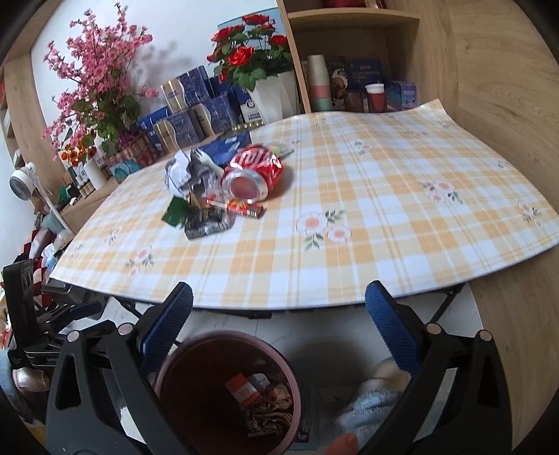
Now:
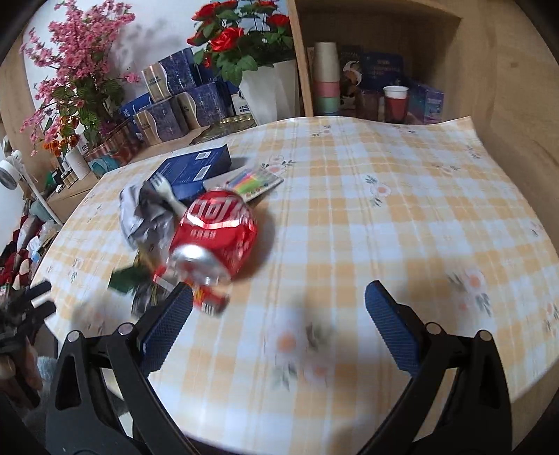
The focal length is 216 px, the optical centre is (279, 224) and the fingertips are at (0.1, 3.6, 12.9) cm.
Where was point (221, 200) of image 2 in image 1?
[256, 150]
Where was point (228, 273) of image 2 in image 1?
[267, 189]
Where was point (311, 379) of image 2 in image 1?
[334, 240]
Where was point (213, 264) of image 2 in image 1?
[257, 179]
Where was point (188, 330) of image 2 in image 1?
[234, 232]
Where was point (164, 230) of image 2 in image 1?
[208, 182]
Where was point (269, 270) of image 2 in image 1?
[293, 190]
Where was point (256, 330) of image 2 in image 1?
[289, 221]
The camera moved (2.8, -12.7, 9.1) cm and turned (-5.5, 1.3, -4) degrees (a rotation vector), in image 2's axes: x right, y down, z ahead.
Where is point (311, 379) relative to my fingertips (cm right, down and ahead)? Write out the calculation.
Same point in image 1: (334, 240)
Lens distortion: too large to triangulate
Depth by eye: about 14.0 cm
Right of the camera: about 2.5 cm
Down from the camera: about 12.6 cm
From the fingertips = (right, down, depth) - fingertips = (2.5, 12.6, 14.0) - (0.1, 3.6, 12.9) = (2.4, 9.0, 1.1) cm
Between the fingers? no
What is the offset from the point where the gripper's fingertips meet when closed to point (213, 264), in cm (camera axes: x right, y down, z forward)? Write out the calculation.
Same point in image 1: (257, 179)
Lens distortion: small
Corrected for the turn = (257, 179) rotated by (5.5, -1.3, 4) degrees = (255, 155)
Disparity in y = 155 - 264 = -109 px
Pixels from centre = 155 - 224 = -69 px
Depth = (focal length * move down - pixels from centre * move ahead) / disparity = (216 * (-12.7) - (-69) * 9.1) / (-109) = (-2743.2 - (-627.9)) / (-109) = -2115.3 / (-109) = 19.4 cm
Right of the camera: about -6.3 cm
Down from the camera: about 3.7 cm
From the fingertips = (right, down, depth) - fingertips = (-6.3, 3.7, 19.4) - (0.1, 3.6, 12.9) = (-6.4, 0.1, 6.5) cm
Between the fingers? no
